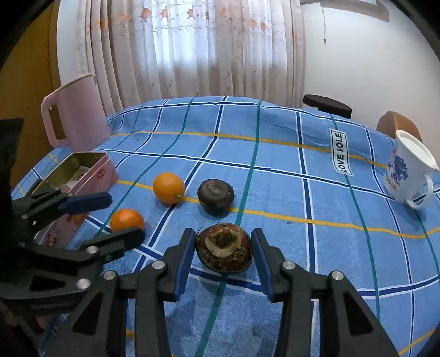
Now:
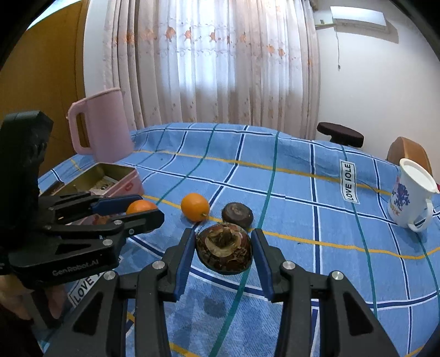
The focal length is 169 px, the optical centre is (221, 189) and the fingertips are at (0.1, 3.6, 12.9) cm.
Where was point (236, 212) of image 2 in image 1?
[213, 190]
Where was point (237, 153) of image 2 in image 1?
[216, 125]
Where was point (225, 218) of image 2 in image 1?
[201, 198]
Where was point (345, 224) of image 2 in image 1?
[339, 199]
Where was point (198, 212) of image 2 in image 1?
[172, 194]
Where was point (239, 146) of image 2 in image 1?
[218, 118]
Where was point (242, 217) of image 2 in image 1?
[221, 195]
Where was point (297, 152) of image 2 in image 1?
[282, 121]
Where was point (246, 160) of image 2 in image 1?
[226, 132]
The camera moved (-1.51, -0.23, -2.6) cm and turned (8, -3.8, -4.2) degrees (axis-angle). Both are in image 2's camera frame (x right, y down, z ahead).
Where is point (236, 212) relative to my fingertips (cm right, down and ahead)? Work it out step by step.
In image 1: (213, 190)
Lens distortion: small
With the camera's turn undone = (213, 190) rotated by (-8, 3.8, 4.2) degrees = (223, 214)
Shift in x = 223 - 236 = -13 px
Pixels from centre = 223 - 221 = 2 px
Depth = (focal length * move right - pixels from centre * move ahead) / shift = (169 * (-1.51) - 2 * (-2.6)) / (-13) = (-255.19 - (-5.2)) / (-13) = -249.99 / (-13) = 19.2 cm
Right of the camera = (x - centre x) * depth / focal length = (236 - 221) * 19.2 / 169 = 1.7 cm
Down from the camera = (y - centre y) * depth / focal length = (212 - 189) * 19.2 / 169 = 2.6 cm
From the fingertips = (right, down, depth) - fingertips = (1.7, 2.6, 19.2) - (0.1, 3.6, 12.9) = (1.6, -1.0, 6.3) cm
Would the fingertips close on that exact spot? no
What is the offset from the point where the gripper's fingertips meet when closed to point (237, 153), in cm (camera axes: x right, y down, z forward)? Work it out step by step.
In image 1: (216, 125)
Lens distortion: small
With the camera's turn undone = (216, 125) rotated by (-8, 3.8, 4.2) degrees = (231, 151)
Shift in x = 231 - 237 = -6 px, too small to triangulate
Depth by eye ≈ 35.1 cm
Right of the camera = (x - centre x) * depth / focal length = (237 - 221) * 35.1 / 169 = 3.3 cm
Down from the camera = (y - centre y) * depth / focal length = (153 - 189) * 35.1 / 169 = -7.5 cm
From the fingertips = (right, down, depth) - fingertips = (3.3, -7.5, 35.1) - (0.1, 3.6, 12.9) = (3.2, -11.1, 22.2) cm
Would the fingertips close on that exact spot? no
